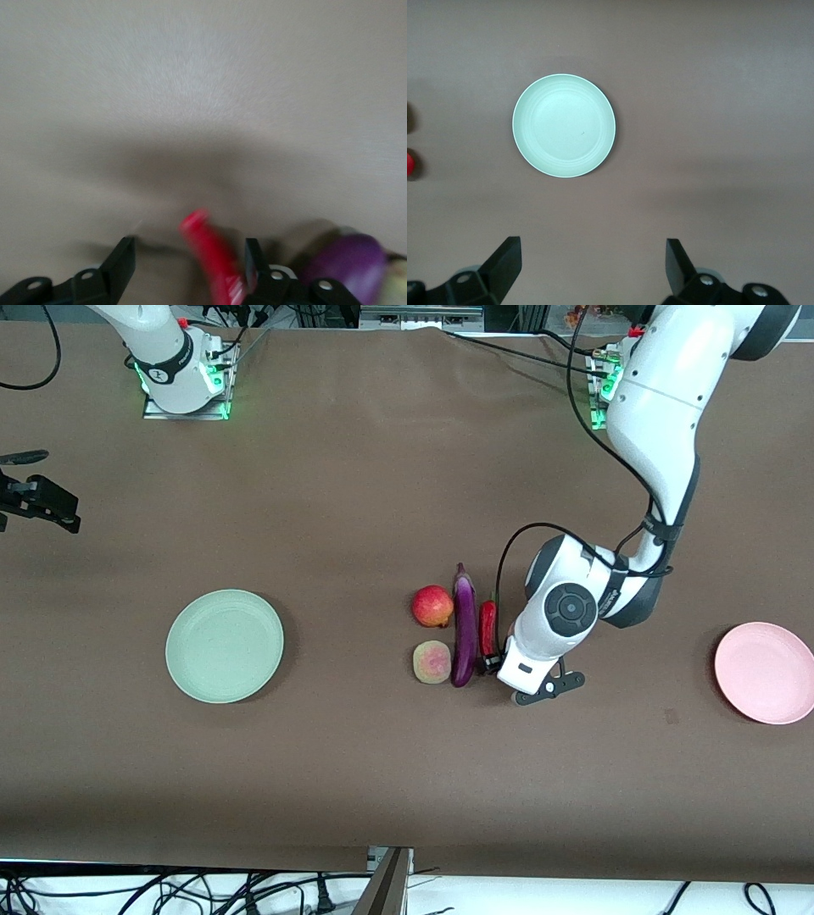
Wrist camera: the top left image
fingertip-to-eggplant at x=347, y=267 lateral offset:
Right 8.8 cm
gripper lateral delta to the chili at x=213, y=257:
Right 1.5 cm
